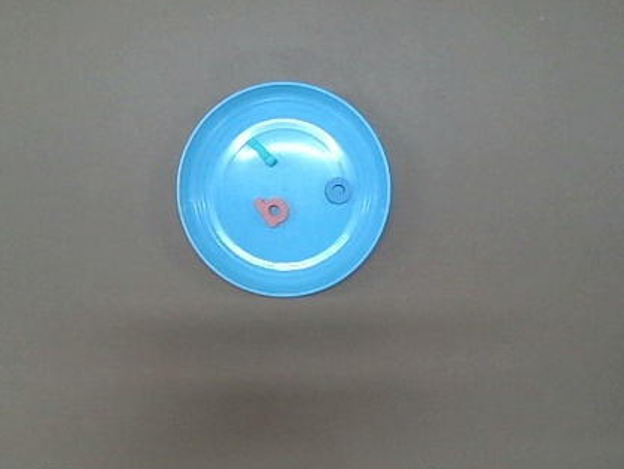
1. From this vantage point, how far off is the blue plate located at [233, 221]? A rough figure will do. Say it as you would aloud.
Fifty-five centimetres
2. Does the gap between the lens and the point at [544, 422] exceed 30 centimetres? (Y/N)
Y
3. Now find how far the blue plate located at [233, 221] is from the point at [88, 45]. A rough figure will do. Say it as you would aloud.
Twenty-two centimetres
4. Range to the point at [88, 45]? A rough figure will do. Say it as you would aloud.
Fifty-four centimetres
